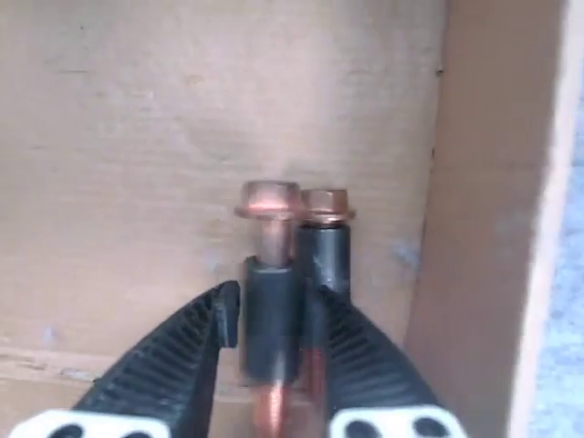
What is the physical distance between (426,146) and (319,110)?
0.127 feet

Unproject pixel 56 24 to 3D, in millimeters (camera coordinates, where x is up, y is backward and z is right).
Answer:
(70, -153, -85)

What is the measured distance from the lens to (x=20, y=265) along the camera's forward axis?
0.163 m

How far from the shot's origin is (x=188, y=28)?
149mm

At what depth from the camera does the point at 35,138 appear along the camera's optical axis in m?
0.158

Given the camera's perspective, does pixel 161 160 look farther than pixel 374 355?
Yes

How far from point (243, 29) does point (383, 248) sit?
0.092 metres

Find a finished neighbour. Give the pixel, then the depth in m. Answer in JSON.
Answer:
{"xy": [326, 260], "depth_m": 0.125}

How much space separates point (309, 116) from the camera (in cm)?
14.6

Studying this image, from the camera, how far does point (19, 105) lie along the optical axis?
158 mm

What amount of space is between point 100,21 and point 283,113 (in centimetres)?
7.5

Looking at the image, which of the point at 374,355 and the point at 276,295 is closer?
the point at 374,355

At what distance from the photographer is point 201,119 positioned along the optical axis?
5.93 inches

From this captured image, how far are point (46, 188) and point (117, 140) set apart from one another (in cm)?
3.4

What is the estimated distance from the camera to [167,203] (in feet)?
0.508

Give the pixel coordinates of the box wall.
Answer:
(474, 229)

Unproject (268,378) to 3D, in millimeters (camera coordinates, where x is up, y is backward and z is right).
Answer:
(-48, -123, -5)

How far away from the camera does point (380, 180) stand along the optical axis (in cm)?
14.5

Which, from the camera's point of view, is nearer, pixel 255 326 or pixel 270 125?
pixel 255 326
